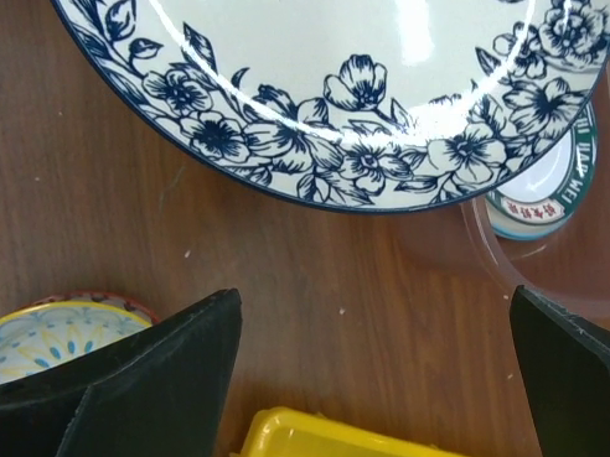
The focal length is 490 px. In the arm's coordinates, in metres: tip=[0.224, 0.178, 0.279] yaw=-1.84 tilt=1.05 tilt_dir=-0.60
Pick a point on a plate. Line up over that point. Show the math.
Plate: pixel (353, 74)
Spot straight below the gripper: (211, 287)
Error right in the image: about 0.005 m
Error up in the image: about 0.082 m
Image right, in the arm's axes = (cos(yaw), sin(yaw)) = (cos(-1.84), sin(-1.84)) = (-0.266, -0.964)
Image up, in the arm's axes = (-sin(yaw), cos(yaw)) = (0.964, -0.266)
Move = error right * image right + error up * image up = 0.005 * (-0.266, -0.964) + 0.082 * (0.964, -0.266) = (0.078, -0.027) m
Goal = tip + move = (0.224, 0.178) + (0.078, -0.027) = (0.302, 0.151) m
Distance to move = sqrt(0.078^2 + (-0.027)^2) = 0.083 m
Lined up to begin with (within 0.02 m)? 0.083 >= 0.02, so no
